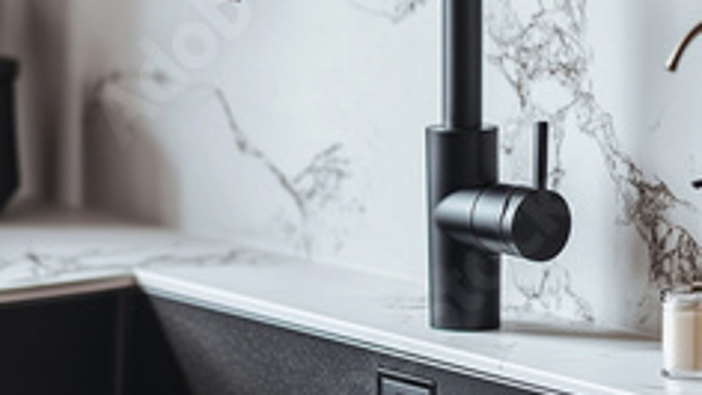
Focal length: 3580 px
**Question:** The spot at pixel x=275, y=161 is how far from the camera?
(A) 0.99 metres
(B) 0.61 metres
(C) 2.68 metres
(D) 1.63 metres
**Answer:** (C)

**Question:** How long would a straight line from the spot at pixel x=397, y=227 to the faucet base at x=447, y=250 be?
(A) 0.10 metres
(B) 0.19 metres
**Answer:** (B)

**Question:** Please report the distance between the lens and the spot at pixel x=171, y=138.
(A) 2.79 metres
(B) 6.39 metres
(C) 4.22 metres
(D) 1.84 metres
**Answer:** (A)

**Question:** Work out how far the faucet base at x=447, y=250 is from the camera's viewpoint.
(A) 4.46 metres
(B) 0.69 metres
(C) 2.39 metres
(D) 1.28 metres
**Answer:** (C)

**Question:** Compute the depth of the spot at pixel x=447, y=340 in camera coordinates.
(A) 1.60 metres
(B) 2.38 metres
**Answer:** (B)

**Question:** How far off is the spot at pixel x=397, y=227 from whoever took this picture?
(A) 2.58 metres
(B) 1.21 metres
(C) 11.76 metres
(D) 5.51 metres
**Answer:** (A)

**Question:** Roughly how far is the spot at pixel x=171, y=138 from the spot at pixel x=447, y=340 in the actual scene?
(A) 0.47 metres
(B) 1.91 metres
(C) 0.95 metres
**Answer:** (A)

